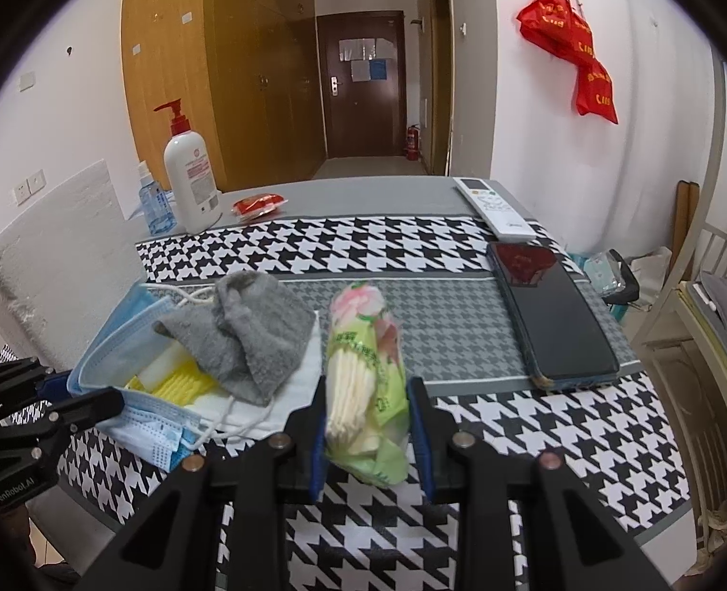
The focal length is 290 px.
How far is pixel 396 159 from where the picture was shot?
10.996 ft

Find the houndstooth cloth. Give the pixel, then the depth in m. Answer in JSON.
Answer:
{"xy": [417, 251], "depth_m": 0.281}

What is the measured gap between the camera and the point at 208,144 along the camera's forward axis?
3.873 ft

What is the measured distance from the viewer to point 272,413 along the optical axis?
15.0 centimetres

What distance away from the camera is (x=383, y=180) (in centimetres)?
45.1

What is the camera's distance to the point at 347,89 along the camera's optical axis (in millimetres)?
2957

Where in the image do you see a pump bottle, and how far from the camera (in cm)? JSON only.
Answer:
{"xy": [191, 175], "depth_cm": 31.7}

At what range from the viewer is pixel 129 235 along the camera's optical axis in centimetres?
42.6

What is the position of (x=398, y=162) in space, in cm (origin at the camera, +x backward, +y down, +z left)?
(-324.0, -159.5, -41.1)

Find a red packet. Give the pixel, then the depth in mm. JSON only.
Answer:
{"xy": [259, 204], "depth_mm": 355}

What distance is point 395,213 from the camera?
0.350 metres

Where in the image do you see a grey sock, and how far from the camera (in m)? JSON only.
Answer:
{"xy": [255, 338], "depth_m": 0.149}

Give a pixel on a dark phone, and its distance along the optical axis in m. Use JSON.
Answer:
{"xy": [551, 313], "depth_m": 0.187}

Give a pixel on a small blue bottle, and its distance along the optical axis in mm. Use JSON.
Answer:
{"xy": [155, 204], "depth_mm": 367}

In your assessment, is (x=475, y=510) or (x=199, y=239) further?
(x=199, y=239)

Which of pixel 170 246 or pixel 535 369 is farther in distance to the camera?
pixel 170 246

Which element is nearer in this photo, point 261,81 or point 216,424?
point 216,424

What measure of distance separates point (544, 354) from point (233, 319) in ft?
0.616

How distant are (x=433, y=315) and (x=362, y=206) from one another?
0.213 m

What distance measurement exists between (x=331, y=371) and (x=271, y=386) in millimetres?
73

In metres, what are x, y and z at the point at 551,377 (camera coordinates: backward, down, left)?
(-0.144, 0.048, -0.113)

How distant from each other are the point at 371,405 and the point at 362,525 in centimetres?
7.5

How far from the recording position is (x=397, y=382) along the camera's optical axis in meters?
0.102
